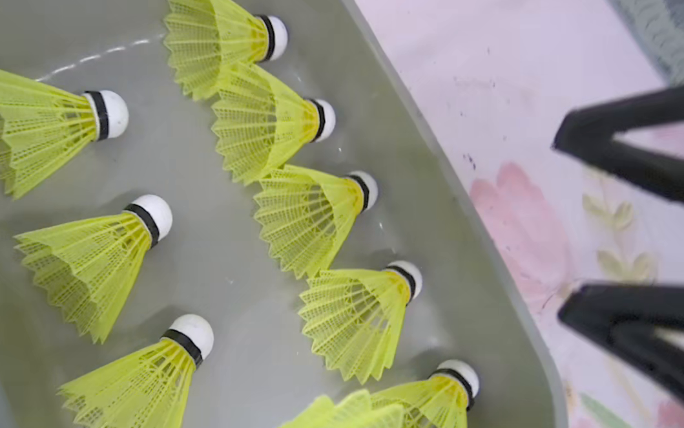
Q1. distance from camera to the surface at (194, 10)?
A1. It's roughly 10.9 in from the lens.

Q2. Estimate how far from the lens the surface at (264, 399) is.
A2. Somewhere near 9.7 in.

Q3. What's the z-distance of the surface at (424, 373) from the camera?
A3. That's 11.5 in.

